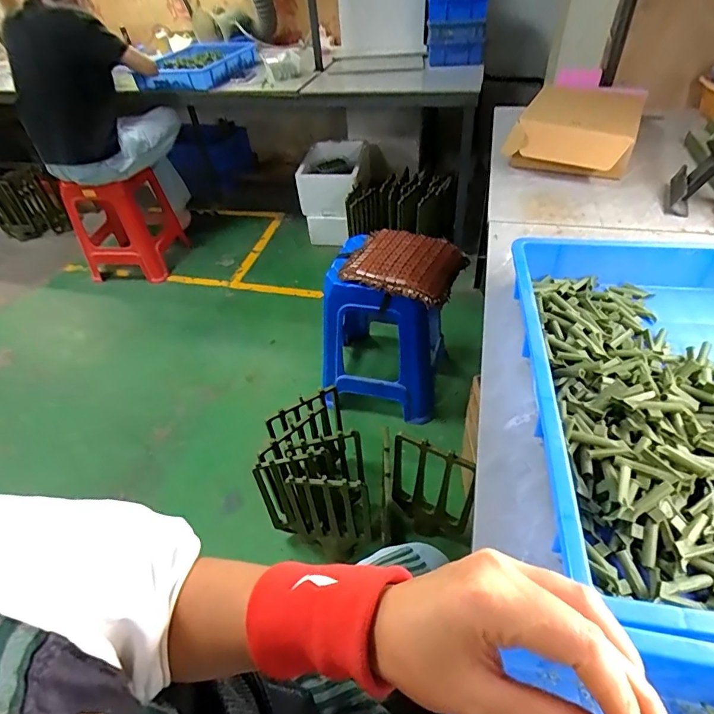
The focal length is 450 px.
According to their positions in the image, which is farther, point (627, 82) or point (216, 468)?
point (216, 468)

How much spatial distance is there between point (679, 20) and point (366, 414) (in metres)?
1.44

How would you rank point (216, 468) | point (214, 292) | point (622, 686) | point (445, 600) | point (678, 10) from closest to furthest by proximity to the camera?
point (622, 686) < point (445, 600) < point (678, 10) < point (216, 468) < point (214, 292)

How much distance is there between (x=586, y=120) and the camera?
40.74 inches

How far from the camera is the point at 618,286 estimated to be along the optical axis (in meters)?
0.73

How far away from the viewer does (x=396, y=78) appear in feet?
6.11

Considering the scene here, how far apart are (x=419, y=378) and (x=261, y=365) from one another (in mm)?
755

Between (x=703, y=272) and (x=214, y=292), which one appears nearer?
(x=703, y=272)

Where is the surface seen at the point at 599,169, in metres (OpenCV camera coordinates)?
(0.543, -0.420, 1.005)

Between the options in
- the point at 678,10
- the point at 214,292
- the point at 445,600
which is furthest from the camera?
the point at 214,292

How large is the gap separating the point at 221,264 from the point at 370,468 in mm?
1430

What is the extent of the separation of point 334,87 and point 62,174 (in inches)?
50.00

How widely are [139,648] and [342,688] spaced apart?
282 millimetres

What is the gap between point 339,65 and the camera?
1899 millimetres

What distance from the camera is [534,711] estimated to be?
0.20 metres

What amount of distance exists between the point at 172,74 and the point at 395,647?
1944 mm

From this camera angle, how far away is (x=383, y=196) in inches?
75.27

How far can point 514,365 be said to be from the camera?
62.7 centimetres

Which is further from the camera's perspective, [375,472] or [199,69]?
[199,69]

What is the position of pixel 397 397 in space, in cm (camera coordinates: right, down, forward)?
(12.8, 12.8, 142.9)

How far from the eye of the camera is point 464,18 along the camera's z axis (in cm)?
172.7

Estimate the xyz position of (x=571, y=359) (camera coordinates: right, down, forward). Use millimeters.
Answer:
(282, 4, 588)

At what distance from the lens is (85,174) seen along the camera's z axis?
185.8 cm
